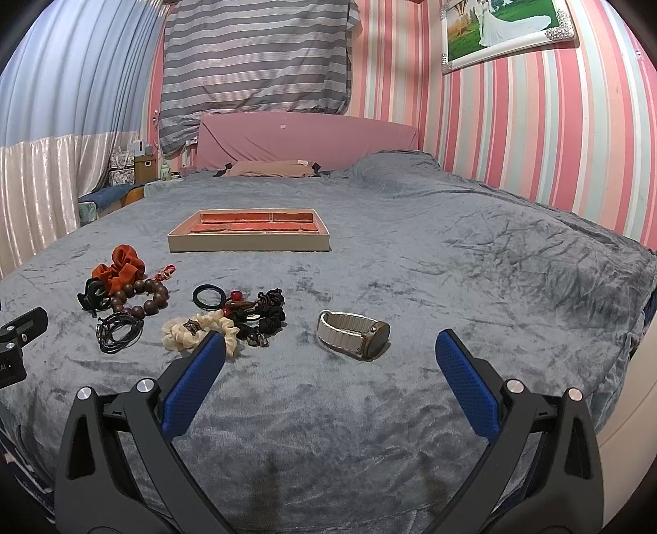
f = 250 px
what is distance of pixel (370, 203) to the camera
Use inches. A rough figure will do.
approx. 40 in
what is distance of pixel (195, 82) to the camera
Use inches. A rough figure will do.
approx. 64 in
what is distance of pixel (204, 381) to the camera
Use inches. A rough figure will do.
approx. 3 in
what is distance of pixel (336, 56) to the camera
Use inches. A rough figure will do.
approx. 66 in
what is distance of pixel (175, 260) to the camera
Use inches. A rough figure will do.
approx. 16 in
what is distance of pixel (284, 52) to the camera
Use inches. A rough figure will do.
approx. 64 in
